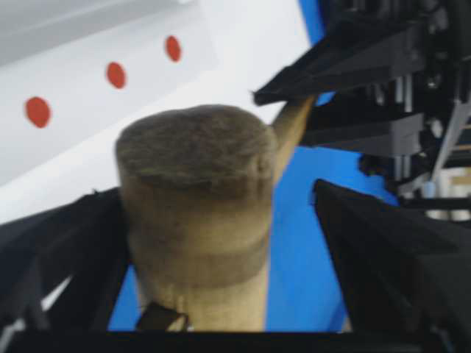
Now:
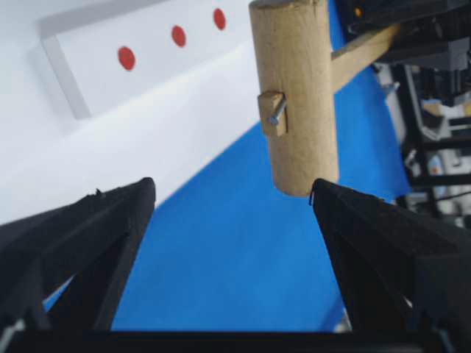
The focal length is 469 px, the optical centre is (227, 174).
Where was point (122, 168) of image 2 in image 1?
hidden
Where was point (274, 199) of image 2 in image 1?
hidden
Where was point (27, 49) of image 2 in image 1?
out of view
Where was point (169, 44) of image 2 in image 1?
[103, 87]
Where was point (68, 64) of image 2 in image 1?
out of view
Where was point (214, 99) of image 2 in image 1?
hidden
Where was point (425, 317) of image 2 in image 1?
on the gripper
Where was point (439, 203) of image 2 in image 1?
hidden
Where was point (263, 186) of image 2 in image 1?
hidden
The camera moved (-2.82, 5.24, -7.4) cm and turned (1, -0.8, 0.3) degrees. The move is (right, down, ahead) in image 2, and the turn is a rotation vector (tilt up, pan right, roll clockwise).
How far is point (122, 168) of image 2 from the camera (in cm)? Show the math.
Match in image 1: hidden, so can't triangulate
Estimated depth ≈ 34.6 cm
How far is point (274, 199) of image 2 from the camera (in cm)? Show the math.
Match in image 1: hidden, so can't triangulate
Estimated depth ≈ 51.4 cm
